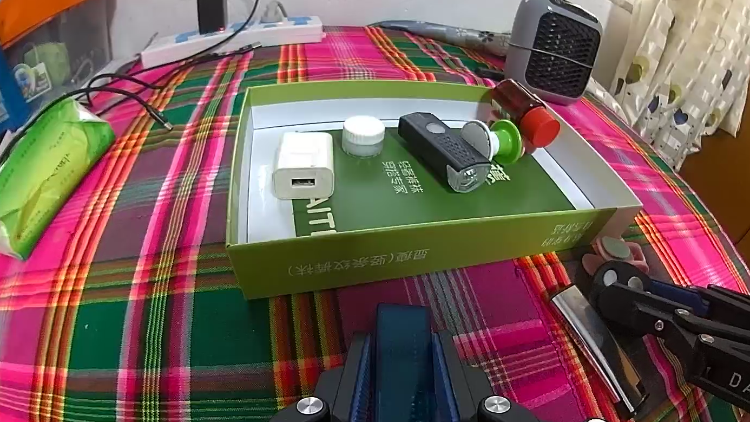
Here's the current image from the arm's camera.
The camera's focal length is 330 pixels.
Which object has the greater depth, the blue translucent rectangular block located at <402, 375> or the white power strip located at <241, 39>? The white power strip, by depth.
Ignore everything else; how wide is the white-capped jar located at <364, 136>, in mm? Approximately 25 mm.
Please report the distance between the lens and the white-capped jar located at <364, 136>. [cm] Somewhere near 19.3 cm.
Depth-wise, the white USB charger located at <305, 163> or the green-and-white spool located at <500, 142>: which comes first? It's the white USB charger.
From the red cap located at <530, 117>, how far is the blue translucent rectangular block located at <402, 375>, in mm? Somewhere around 194 mm.
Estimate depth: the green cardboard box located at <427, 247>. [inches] 5.5 in or so.
